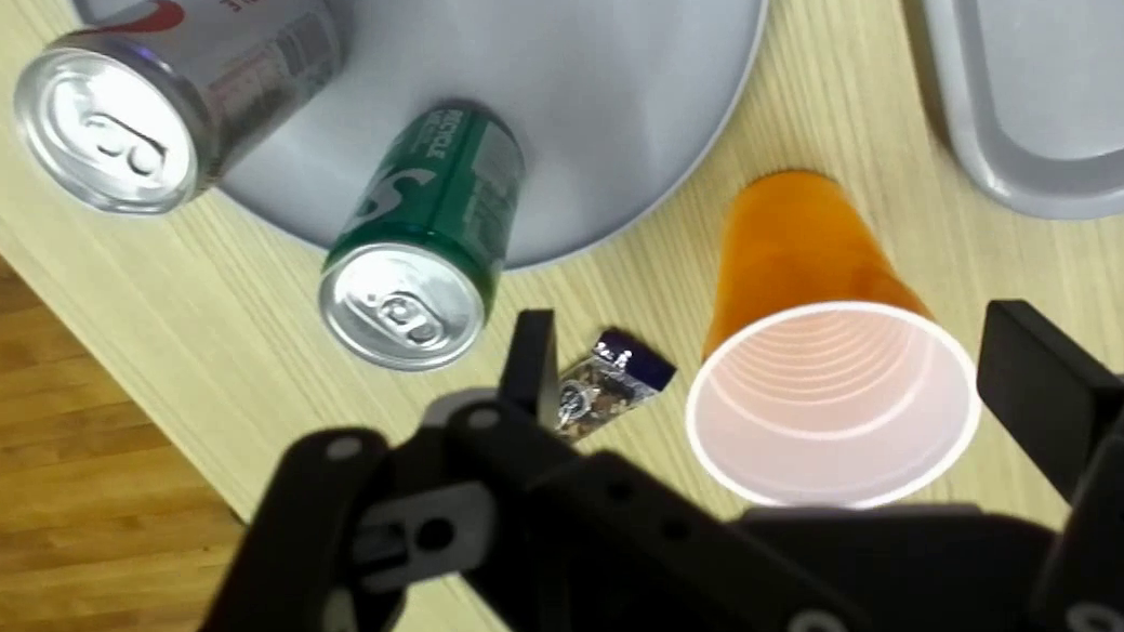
If the image's left-right axis were kept as is, which side of the cup located at 804,234 would the green Sprite can located at 451,192 be on: left or right? Answer in JSON. -> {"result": "left"}
Along the camera's left-right direction, which way would the green Sprite can located at 451,192 have to move to get farther from the cup located at 804,234: left or right? Answer in JSON. -> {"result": "left"}
